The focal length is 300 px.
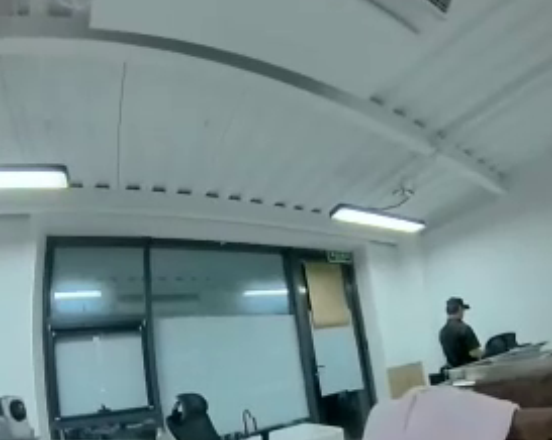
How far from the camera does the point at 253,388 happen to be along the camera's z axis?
2.882m

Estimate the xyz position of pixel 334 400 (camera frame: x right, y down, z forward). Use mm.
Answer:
(646, 2085, 3076)

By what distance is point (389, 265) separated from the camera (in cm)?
399.6

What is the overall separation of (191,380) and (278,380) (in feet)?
3.095

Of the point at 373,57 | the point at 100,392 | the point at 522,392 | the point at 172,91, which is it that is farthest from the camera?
the point at 100,392

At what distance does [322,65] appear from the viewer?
64.70 inches

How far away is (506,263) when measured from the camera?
2.934 metres

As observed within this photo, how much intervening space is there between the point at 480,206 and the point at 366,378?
2.655 metres

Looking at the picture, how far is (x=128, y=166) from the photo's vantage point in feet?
8.677

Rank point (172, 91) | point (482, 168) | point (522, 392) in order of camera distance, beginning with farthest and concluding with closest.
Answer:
point (482, 168) → point (172, 91) → point (522, 392)

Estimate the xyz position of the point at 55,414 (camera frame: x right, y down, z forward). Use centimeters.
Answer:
(-207.2, 151.6, 212.6)

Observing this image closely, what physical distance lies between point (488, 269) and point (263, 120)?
297.2 cm

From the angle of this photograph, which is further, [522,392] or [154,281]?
[154,281]

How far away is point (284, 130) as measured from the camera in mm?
2532

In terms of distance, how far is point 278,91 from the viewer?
1945 millimetres

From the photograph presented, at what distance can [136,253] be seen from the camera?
3.177 metres

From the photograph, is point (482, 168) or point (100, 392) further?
point (482, 168)

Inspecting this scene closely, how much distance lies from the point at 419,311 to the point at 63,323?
421.2 centimetres

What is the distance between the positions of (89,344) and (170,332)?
2.574ft

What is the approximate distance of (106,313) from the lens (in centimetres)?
277.0

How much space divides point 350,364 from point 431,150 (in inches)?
102.19

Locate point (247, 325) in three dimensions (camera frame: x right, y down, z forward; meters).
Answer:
(-0.336, 1.131, 3.222)

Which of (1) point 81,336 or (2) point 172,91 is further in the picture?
(1) point 81,336
